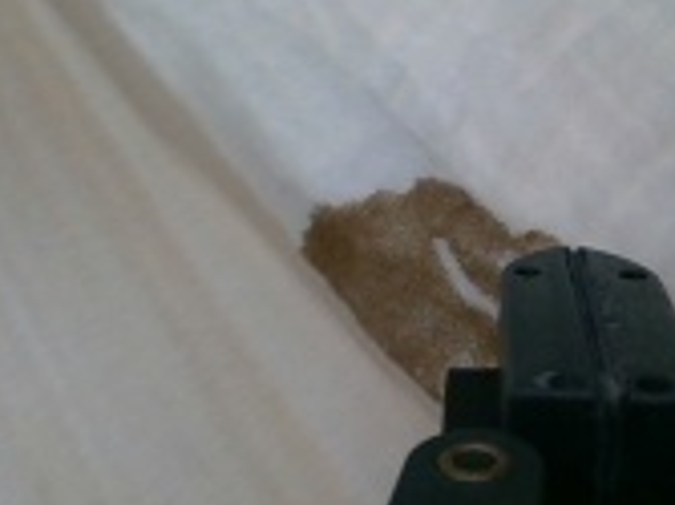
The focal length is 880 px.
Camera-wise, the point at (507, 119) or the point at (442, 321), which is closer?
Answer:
the point at (442, 321)
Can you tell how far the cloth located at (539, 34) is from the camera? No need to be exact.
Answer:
0.13 m
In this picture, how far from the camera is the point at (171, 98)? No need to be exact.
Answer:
0.16 m
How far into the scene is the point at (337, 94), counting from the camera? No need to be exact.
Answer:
0.14 m
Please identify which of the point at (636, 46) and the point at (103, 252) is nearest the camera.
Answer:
the point at (636, 46)
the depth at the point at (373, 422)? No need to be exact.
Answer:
0.12 m
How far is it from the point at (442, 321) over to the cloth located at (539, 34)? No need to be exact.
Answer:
0.05 m
